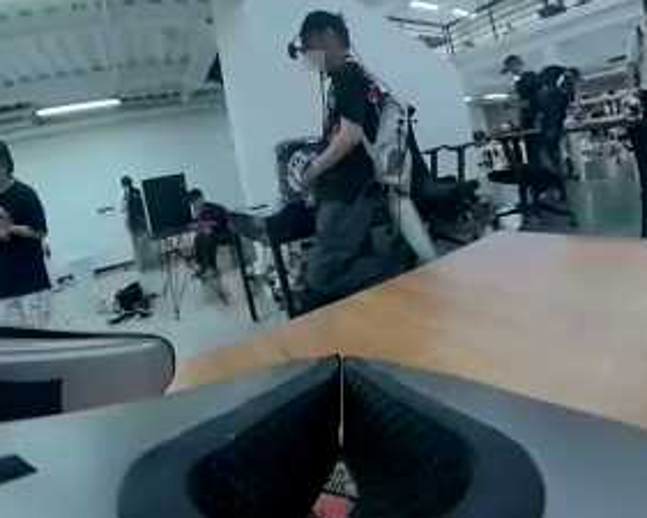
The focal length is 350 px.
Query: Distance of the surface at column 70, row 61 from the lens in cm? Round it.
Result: 333
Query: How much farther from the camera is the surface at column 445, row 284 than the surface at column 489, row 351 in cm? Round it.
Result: 26
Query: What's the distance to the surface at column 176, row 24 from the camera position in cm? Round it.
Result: 280
